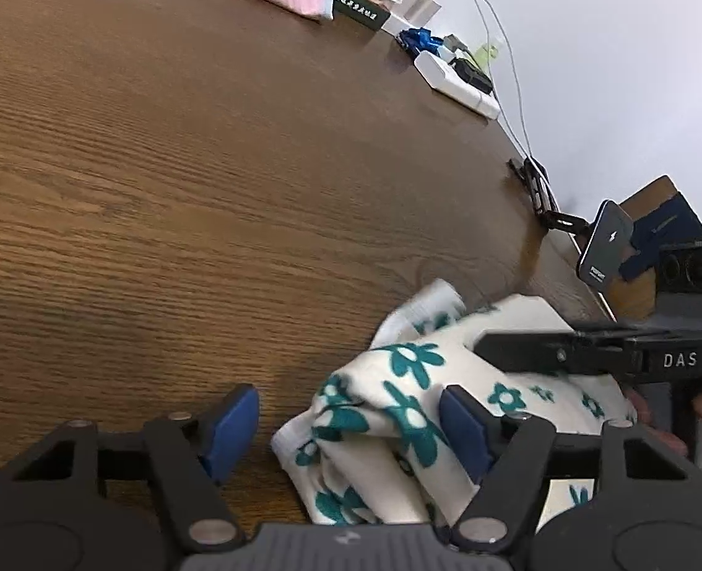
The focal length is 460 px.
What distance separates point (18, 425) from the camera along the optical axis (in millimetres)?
111

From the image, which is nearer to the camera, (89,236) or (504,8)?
(89,236)

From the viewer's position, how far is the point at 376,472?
137 millimetres

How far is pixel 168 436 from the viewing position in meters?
0.09

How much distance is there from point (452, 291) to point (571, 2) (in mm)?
746

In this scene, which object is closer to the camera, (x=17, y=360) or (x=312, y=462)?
(x=17, y=360)

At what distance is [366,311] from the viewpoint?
9.51 inches

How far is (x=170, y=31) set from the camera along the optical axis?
0.29 meters

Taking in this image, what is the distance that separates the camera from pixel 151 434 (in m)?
0.09

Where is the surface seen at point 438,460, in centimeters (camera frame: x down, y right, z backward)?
(5.3, 2.7, -13.2)

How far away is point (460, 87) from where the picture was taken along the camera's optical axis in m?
0.59

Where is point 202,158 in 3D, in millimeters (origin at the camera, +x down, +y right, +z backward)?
(-67, -79, -231)

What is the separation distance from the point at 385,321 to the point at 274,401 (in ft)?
0.28

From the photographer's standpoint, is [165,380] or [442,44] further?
[442,44]

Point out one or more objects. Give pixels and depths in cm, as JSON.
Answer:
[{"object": "brown wooden table", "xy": [103, 174], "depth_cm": 18.4}, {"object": "white power strip", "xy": [452, 85], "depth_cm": 58.0}, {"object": "stand", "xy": [604, 249], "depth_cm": 42.9}]

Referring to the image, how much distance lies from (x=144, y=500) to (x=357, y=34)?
57.5 centimetres

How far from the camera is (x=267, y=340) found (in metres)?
0.19

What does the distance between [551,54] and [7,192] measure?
3.030 ft
